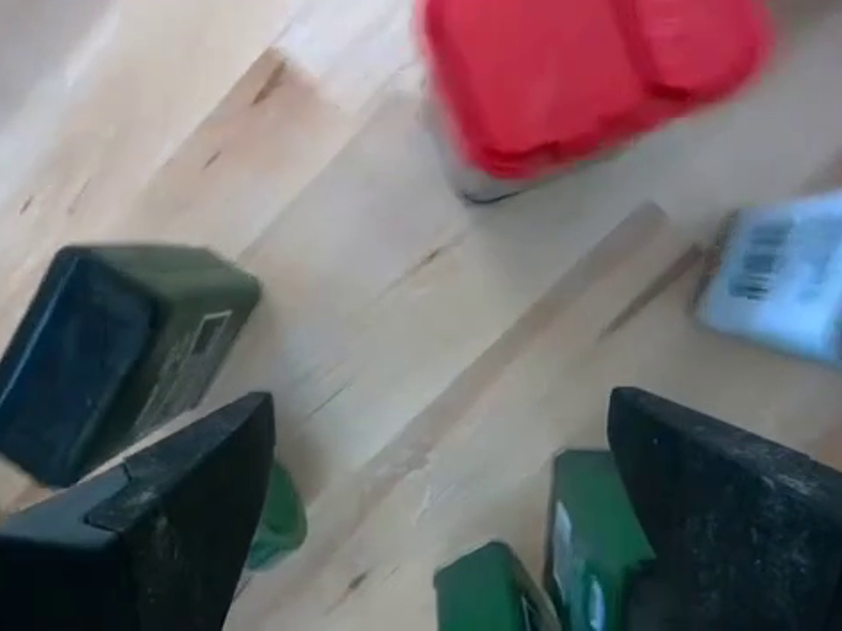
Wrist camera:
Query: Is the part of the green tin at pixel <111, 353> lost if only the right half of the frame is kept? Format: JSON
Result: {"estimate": "yes"}
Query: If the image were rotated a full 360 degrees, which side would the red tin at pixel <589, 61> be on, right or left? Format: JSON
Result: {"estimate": "right"}
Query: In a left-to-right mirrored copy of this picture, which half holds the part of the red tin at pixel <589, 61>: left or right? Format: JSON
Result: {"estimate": "left"}
